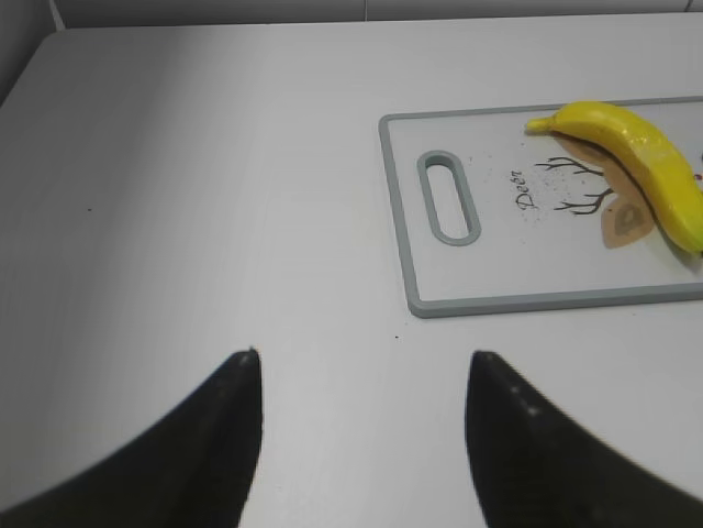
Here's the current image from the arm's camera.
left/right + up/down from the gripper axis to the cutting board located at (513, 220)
Aligning the claw with the cutting board located at (513, 220) in the tool frame takes 12.6 cm right and 6.0 cm down.
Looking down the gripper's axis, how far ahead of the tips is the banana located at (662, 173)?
Ignoring sideways offset, the banana located at (662, 173) is ahead of the fingertips along the gripper's pointing direction by 32.4 cm.
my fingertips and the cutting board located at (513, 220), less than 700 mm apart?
yes
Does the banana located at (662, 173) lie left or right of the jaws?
Relative to the end effector, the banana located at (662, 173) falls on the right.
